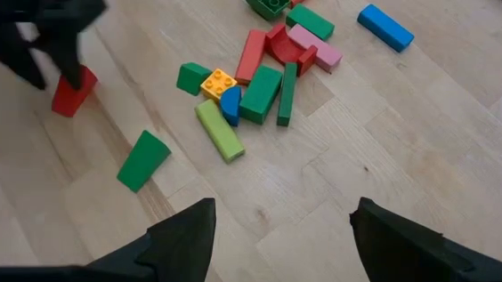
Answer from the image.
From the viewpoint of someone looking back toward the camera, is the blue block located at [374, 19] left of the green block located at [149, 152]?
Yes.
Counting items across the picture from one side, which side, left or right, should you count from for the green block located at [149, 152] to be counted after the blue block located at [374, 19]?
Right.
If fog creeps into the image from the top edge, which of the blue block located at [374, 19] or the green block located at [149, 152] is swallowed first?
The blue block.
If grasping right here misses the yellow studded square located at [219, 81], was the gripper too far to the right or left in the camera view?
Right.
